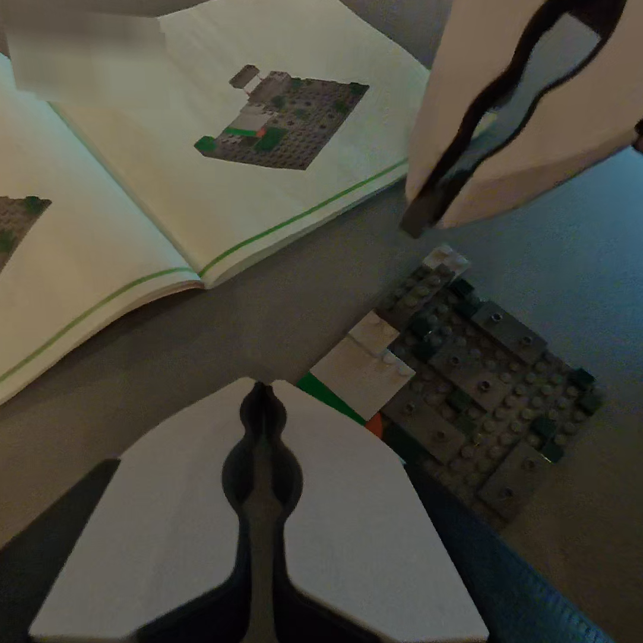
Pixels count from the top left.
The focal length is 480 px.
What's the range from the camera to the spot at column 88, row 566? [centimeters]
~6.3 centimeters
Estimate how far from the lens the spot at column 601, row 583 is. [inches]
~6.9 inches
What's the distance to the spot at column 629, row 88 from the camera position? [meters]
~0.151 meters
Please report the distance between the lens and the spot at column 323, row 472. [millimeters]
~89 millimeters
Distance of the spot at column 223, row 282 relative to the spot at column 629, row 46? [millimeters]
~153 millimeters
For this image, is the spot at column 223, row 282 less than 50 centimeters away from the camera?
Yes
